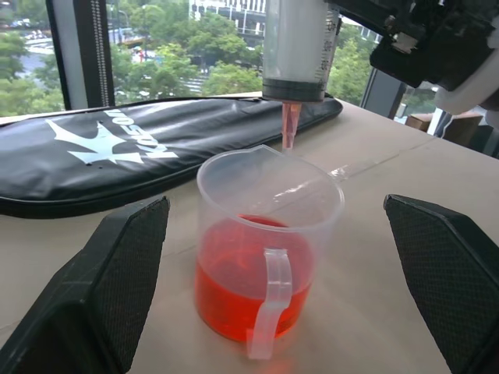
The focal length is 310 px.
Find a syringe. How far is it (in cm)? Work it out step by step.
Location: (300, 47)
Edges: (263, 72), (327, 75)
Size in the image = √((327 − 263)² + (75 − 72)²) = 64 px
Physical size ≈ 4.7 cm
Depth = focal length × physical size ÷ size in the image = 310 × 4.7 ÷ 64 = 22.8 cm
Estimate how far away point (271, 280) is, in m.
0.152
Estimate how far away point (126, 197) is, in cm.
29.2
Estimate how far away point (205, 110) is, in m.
0.446
